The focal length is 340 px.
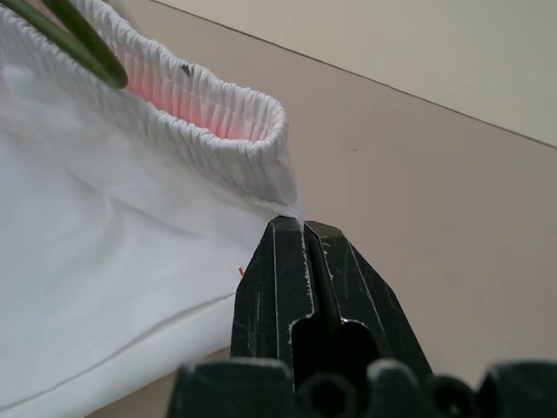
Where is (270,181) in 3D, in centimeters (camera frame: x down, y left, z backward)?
(-0.6, 0.1, -8.4)

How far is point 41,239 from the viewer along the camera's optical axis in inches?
6.65

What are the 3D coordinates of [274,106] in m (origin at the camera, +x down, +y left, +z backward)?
(-0.024, 0.000, -0.083)

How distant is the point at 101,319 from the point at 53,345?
2.4 centimetres

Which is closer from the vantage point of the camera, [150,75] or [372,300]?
[372,300]

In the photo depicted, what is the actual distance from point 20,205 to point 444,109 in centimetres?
28.8

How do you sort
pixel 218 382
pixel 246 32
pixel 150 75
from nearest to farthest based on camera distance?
pixel 218 382 → pixel 150 75 → pixel 246 32

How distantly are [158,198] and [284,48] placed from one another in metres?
0.203

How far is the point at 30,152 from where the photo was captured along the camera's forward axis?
0.586 feet

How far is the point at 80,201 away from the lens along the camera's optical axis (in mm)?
172

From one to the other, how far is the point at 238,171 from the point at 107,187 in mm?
109

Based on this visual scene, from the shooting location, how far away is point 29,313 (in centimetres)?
15.8

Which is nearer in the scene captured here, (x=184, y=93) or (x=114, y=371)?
(x=184, y=93)

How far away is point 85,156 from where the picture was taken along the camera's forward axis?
0.548 feet

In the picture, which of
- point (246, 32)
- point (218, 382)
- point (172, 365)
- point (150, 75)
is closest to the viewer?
point (218, 382)

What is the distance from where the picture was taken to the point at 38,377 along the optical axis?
5.76 inches

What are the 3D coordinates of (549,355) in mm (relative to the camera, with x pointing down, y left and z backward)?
(73, -136, -167)

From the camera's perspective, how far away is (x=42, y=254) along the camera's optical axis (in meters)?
0.167

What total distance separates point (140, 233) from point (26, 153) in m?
0.079

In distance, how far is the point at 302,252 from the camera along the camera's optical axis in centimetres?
7.1

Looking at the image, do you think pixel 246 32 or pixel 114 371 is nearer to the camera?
pixel 114 371

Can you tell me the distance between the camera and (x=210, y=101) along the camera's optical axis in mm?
89

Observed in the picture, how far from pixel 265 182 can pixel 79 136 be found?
0.408 feet
